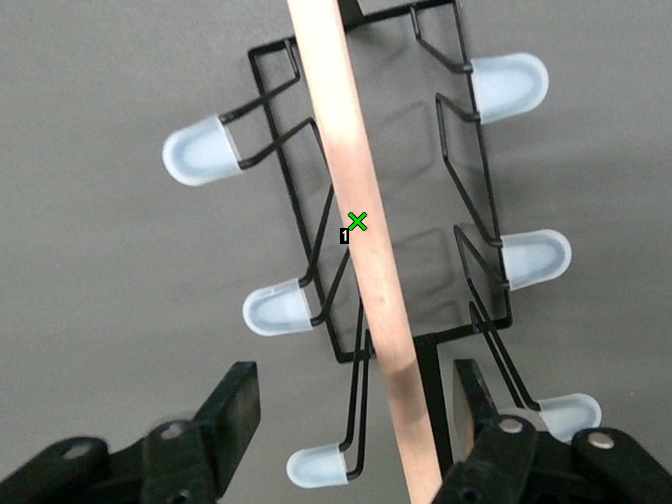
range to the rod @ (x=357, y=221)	14.6cm
